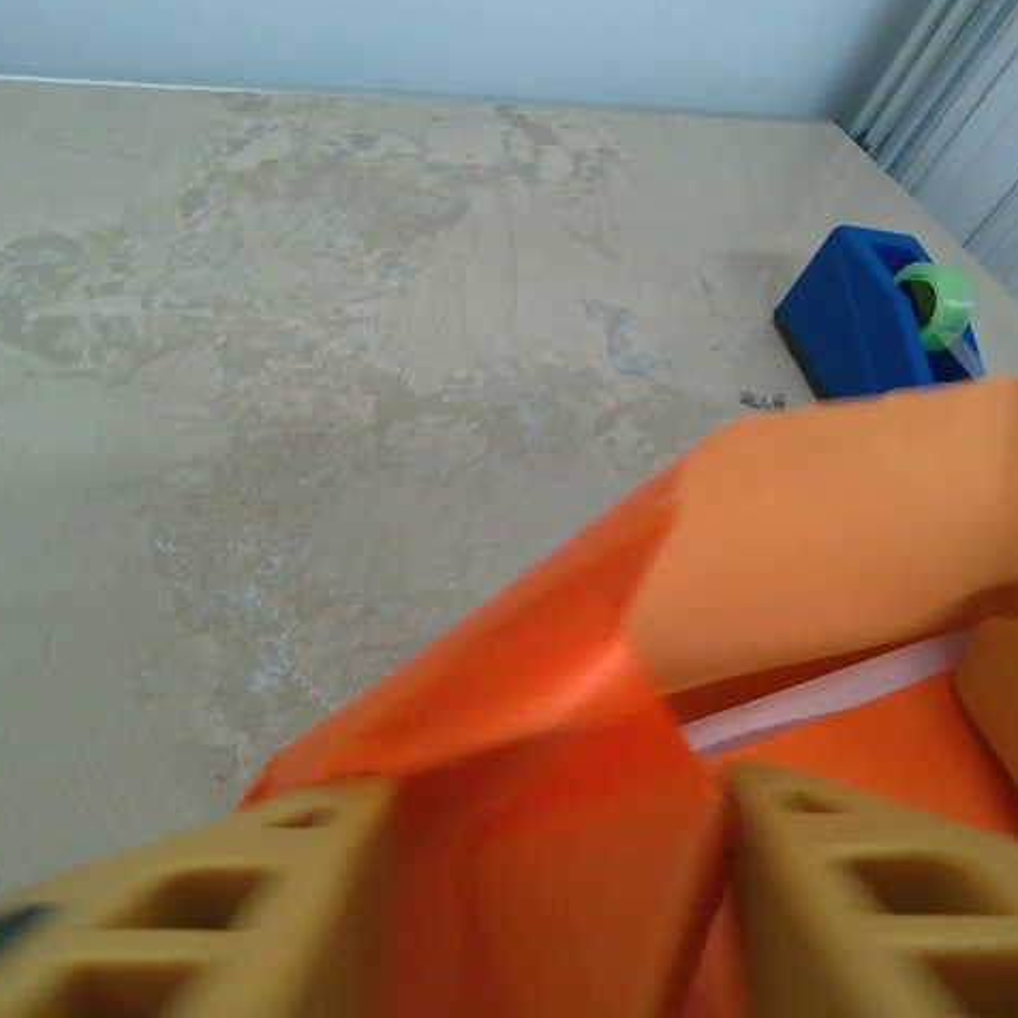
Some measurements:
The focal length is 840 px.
**Mirror this picture across its horizontal midline: is the thin white strip seen at (828, 698) now left or right of centre?**
Right.

**If the thin white strip seen at (828, 698) were pushed to the right in the image, would it end up nearer the photo's centre?**
No.

**First claim: the green roll seen at (931, 304) is closer to the camera than the thin white strip seen at (828, 698). Second claim: the thin white strip seen at (828, 698) is closer to the camera than the green roll seen at (931, 304). Which should be accepted, the second claim or the first claim?**
The second claim.

